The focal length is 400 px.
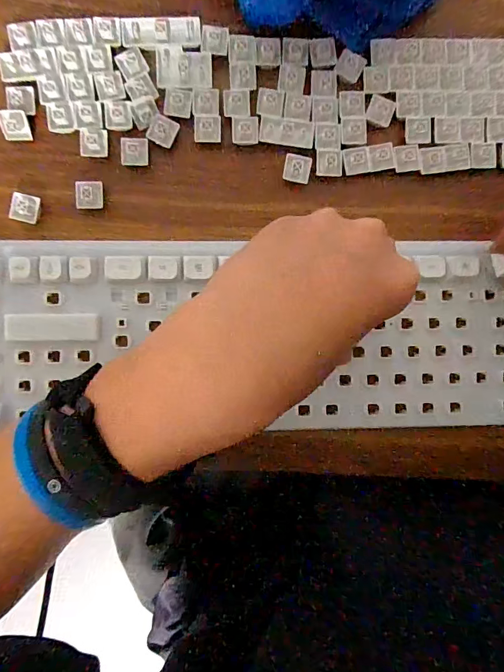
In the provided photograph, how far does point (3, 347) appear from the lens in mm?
259

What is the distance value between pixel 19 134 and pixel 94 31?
0.083 m

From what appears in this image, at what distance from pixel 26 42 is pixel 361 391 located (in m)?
0.318

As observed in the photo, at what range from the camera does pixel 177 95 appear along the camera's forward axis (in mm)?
264

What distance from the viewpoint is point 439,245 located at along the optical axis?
270 mm

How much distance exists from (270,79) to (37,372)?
9.80 inches

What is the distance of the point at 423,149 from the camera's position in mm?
276

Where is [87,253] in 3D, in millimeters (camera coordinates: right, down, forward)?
(-108, -54, 261)

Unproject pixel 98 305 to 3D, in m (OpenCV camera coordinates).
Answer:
(-0.102, -0.020, 0.266)

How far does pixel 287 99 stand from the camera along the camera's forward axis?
268 mm

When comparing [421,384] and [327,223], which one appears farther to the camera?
[421,384]

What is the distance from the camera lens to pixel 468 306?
0.910 feet

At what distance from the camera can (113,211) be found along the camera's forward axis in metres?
0.270

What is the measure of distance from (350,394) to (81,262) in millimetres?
199

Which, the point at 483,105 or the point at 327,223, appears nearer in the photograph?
the point at 327,223

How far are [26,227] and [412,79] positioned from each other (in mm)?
279

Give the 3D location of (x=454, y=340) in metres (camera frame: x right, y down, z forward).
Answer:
(0.141, 0.003, 0.276)

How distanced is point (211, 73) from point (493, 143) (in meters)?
0.200

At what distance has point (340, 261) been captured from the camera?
16.9 centimetres

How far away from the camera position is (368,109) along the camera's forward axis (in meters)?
0.271
